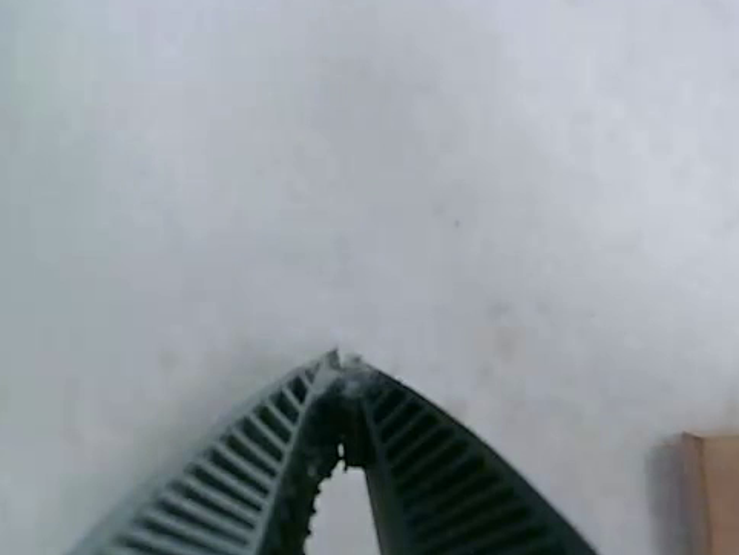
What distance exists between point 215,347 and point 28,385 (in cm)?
3.8

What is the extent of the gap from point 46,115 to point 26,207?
0.019 metres

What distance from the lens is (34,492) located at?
141 mm

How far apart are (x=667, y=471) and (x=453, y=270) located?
2.28 inches

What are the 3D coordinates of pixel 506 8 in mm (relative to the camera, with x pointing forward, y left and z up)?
(144, -29, 56)

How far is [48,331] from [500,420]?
0.304ft

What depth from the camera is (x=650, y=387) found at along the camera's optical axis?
14.3 centimetres

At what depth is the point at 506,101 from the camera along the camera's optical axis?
0.144m

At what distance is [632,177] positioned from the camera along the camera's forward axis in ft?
0.475

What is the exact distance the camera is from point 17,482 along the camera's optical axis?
14.1 cm

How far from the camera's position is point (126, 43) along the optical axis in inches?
5.54

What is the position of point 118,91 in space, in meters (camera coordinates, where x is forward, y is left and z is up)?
(0.141, 0.051, 0.038)

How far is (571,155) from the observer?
5.69 inches

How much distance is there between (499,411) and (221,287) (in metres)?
0.062

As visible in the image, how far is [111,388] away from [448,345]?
69 millimetres

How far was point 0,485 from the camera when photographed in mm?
141

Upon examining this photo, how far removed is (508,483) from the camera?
0.100 meters

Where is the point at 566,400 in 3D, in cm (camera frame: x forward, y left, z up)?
(14.3, -4.0, -2.5)
